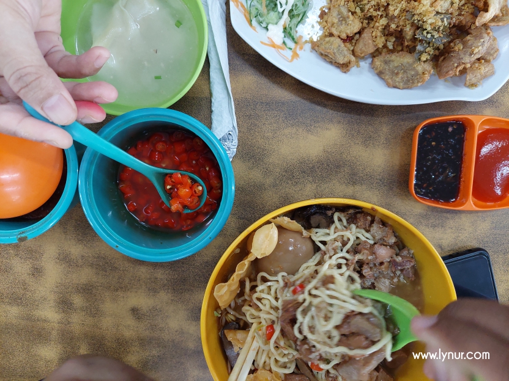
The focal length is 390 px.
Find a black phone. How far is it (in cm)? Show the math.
Pixel: (472, 274)
Edges: (455, 253), (494, 300)
Span in pixels = √((494 − 455)² + (300 − 253)²) = 61 px
Actual span ≈ 4.9 cm
Depth = focal length × actual span ÷ span in pixels = 390 × 4.9 ÷ 61 = 31.3 cm
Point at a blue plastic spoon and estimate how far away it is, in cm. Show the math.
Pixel: (122, 157)
Edges: (23, 104), (203, 201)
Span in pixels = √((203 − 23)² + (201 − 104)²) = 204 px
Actual span ≈ 13.2 cm
Depth = focal length × actual span ÷ span in pixels = 390 × 13.2 ÷ 204 = 25.2 cm
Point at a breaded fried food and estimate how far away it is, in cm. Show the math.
Pixel: (402, 70)
Edges: (371, 65), (430, 74)
Span in pixels = √((430 − 371)² + (74 − 65)²) = 60 px
Actual span ≈ 4.8 cm
Depth = focal length × actual span ÷ span in pixels = 390 × 4.8 ÷ 60 = 31.2 cm
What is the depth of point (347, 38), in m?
0.323
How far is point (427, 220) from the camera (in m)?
0.330
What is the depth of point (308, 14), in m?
0.326
